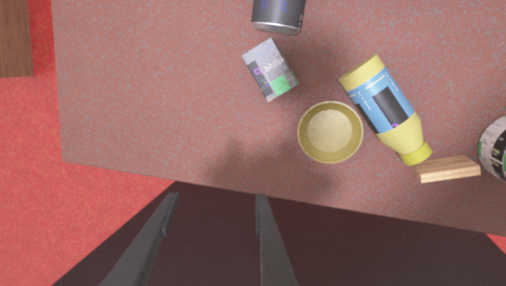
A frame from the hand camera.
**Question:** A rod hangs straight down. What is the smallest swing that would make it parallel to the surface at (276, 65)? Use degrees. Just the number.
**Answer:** 90

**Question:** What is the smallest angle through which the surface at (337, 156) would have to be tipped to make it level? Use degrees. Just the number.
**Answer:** 45

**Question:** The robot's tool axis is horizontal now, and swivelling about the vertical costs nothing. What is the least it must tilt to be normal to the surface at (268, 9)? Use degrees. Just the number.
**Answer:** 78

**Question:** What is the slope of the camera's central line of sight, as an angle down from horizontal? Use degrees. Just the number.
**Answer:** 72

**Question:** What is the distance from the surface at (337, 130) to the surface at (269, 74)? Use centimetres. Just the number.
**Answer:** 10.4

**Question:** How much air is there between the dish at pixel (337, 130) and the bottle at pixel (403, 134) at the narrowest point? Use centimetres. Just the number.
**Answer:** 0.5

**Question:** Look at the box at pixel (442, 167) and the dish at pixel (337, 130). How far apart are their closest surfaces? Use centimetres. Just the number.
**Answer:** 6.2

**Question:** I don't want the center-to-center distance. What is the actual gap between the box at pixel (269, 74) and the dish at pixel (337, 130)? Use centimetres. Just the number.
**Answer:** 2.9

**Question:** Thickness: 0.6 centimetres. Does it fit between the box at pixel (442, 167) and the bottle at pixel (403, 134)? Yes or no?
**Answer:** yes

